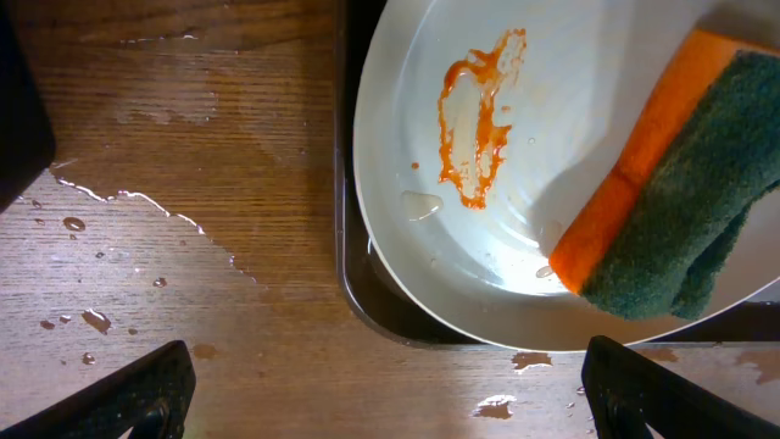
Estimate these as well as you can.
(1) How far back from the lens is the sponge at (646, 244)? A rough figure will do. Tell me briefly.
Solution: It's roughly 5 in from the lens.
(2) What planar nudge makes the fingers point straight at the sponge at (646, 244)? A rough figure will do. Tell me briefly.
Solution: The move is 4 in right and 0 in up.
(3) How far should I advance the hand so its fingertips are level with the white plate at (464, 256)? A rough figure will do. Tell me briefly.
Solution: About 3 in along the axis.
